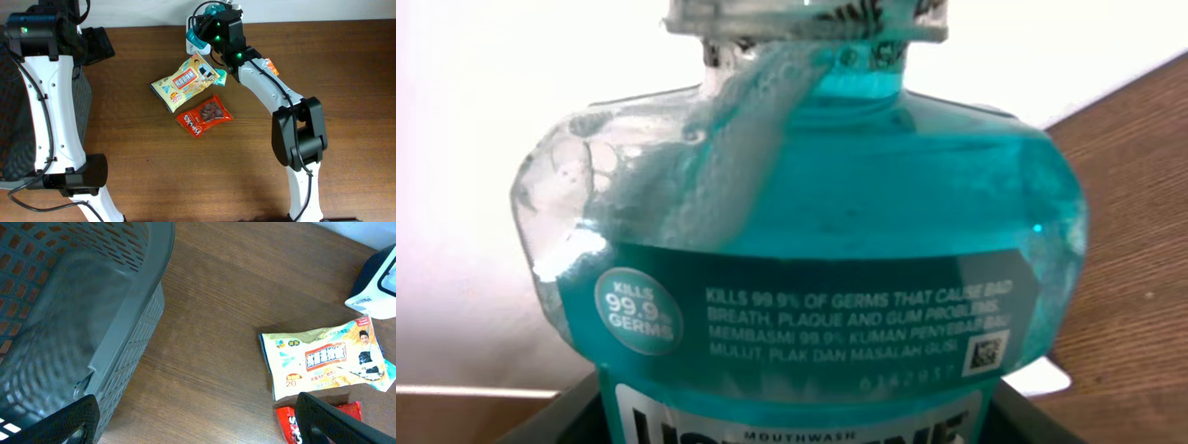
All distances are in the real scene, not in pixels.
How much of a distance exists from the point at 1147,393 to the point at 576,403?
22.6 centimetres

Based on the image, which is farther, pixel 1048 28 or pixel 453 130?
pixel 453 130

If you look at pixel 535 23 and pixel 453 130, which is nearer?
pixel 535 23

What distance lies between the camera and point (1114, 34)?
211mm

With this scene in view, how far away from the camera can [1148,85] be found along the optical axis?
8.38 inches

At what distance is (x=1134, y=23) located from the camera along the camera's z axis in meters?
0.207

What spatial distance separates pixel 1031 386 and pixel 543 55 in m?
0.293

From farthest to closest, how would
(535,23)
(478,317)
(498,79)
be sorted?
(478,317) > (498,79) > (535,23)

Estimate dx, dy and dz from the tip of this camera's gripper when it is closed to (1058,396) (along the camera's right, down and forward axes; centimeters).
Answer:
(13.4, 5.3, 10.2)

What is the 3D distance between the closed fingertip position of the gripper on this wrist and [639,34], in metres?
0.169

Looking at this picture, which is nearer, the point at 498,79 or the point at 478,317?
the point at 498,79

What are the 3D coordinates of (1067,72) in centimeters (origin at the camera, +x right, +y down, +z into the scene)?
(16.1, -8.6, 22.9)

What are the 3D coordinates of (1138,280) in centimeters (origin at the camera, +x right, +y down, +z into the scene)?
(16.7, 2.9, 18.9)

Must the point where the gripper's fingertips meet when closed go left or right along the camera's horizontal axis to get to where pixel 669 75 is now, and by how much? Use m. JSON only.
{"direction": "left", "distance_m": 0.062}

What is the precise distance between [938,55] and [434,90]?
26.1cm

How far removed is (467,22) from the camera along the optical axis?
17.6cm

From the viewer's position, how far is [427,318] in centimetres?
42.4

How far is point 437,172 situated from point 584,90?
0.126m

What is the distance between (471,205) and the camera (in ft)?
0.918

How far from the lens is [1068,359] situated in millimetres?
199

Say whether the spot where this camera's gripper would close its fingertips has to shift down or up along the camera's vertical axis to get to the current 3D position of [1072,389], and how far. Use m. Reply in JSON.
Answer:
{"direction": "down", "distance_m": 0.048}

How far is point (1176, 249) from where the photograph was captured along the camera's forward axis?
0.184 metres

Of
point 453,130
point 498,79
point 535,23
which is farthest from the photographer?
point 453,130

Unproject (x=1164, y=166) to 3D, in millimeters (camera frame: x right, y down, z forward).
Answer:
(186, -27, 197)

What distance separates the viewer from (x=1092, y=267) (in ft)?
0.672
